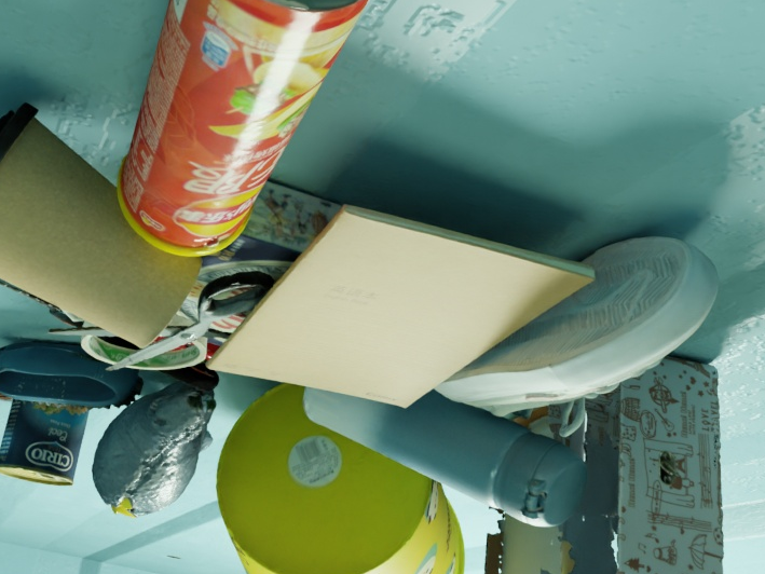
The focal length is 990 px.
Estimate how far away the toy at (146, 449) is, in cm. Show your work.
Edges: (180, 382), (120, 513)
Actual size across the line of sight ~ 13.4 cm
Size in pixels = sqrt((180 - 120)**2 + (513 - 382)**2) = 144 px
Distance from the camera = focal length * actual size / size in pixels = 990 * 13.4 / 144 = 92.1 cm
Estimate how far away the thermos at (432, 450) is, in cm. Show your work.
Edges: (308, 388), (575, 511)
Actual size across the line of sight ~ 21.9 cm
Size in pixels = sqrt((575 - 308)**2 + (511 - 388)**2) = 294 px
Distance from the camera = focal length * actual size / size in pixels = 990 * 21.9 / 294 = 73.7 cm
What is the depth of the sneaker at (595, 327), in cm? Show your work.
Edges: (498, 415), (695, 246)
Actual size across the line of sight ~ 16.0 cm
Size in pixels = sqrt((695 - 498)**2 + (415 - 246)**2) = 260 px
Distance from the camera = focal length * actual size / size in pixels = 990 * 16.0 / 260 = 60.9 cm
